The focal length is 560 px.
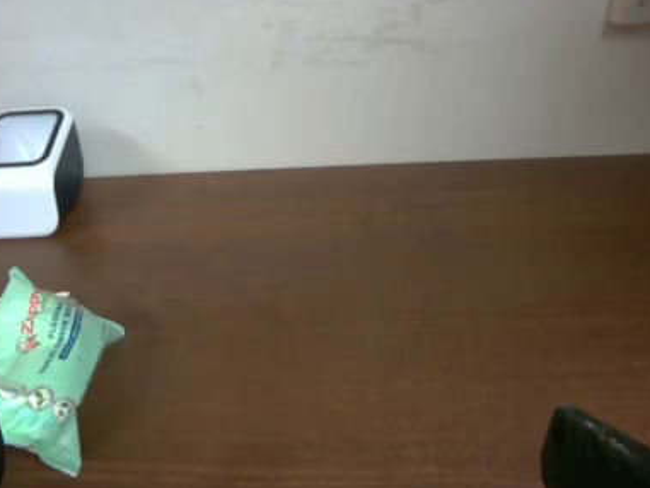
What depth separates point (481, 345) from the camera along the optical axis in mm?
374

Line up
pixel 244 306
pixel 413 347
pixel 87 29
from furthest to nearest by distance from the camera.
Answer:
pixel 87 29
pixel 244 306
pixel 413 347

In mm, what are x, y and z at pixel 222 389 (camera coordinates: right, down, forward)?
(-63, 89, 336)

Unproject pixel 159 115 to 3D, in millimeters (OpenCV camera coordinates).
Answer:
(-181, -140, 585)

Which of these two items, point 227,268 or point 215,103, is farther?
point 215,103

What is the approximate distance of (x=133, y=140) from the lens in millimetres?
598

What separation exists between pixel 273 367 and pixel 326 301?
0.079m

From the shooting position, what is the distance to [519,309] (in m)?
0.407

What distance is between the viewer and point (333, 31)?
55.2 cm

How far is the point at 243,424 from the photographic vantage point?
1.027 feet

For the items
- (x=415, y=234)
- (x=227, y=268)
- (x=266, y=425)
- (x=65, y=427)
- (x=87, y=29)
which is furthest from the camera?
(x=87, y=29)

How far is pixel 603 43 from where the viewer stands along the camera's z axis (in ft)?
1.897

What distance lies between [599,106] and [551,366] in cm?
37.0

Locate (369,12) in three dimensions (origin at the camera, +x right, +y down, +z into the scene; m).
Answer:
(0.043, -0.228, 0.546)

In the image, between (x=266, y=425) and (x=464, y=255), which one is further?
(x=464, y=255)

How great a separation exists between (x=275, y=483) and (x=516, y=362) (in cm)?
17.1

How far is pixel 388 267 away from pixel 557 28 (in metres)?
0.314

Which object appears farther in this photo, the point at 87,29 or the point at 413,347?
the point at 87,29

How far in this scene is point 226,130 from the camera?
598mm

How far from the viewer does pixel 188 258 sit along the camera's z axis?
1.527ft

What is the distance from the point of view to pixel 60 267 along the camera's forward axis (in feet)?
1.493

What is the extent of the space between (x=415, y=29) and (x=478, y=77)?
8.5 centimetres

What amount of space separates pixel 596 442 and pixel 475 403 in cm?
25.6
